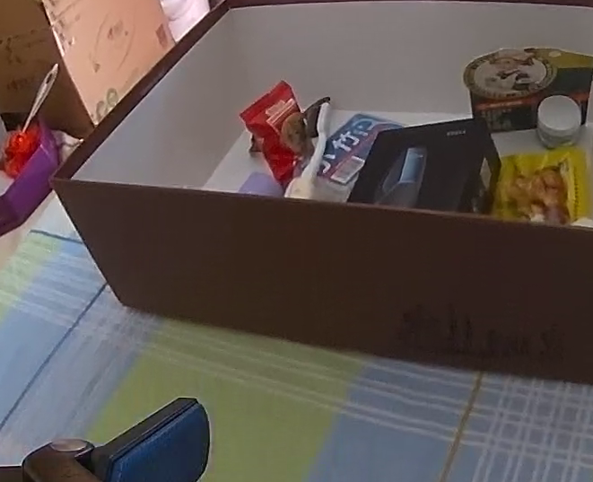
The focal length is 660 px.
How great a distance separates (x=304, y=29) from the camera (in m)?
0.533

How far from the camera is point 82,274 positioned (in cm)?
51.5

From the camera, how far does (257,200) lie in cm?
32.6

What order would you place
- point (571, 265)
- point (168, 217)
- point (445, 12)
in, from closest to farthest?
point (571, 265), point (168, 217), point (445, 12)

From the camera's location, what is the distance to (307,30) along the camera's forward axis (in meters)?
0.532

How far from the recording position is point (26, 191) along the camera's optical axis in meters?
1.108

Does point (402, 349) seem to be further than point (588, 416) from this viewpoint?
Yes

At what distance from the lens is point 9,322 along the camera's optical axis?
495 millimetres

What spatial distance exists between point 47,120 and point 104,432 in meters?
1.033

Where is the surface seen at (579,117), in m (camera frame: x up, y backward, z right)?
(0.090, -0.446, 0.200)

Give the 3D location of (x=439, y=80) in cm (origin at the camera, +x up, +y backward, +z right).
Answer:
(12.9, -51.6, 11.1)

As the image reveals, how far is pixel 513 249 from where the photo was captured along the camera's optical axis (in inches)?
11.15

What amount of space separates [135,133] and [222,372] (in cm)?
17.7

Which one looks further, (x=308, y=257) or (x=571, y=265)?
(x=308, y=257)

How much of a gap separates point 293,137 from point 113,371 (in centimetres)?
20.8

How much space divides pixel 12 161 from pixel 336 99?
80.3 cm

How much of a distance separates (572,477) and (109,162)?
34.4 cm

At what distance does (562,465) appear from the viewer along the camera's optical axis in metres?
0.306

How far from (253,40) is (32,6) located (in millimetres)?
788

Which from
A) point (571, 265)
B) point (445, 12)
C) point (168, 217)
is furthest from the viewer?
point (445, 12)

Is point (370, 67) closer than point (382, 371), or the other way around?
point (382, 371)

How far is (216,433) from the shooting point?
378mm

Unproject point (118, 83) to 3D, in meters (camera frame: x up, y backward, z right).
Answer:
(0.331, -1.378, -0.388)
